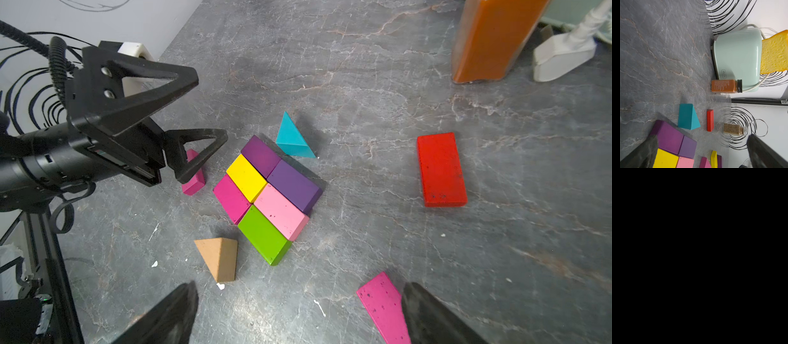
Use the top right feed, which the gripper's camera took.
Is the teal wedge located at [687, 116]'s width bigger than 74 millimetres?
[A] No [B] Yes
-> A
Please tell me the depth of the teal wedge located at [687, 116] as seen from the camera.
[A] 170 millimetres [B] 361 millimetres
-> A
